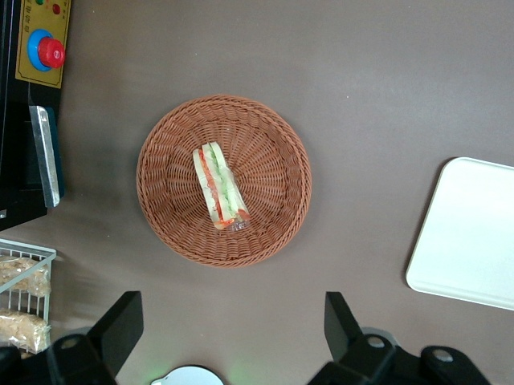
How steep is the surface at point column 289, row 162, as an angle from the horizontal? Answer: 59°
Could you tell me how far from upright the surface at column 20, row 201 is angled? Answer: 0°
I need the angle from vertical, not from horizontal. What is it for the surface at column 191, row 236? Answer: 42°
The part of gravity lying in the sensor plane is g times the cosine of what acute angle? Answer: 77°
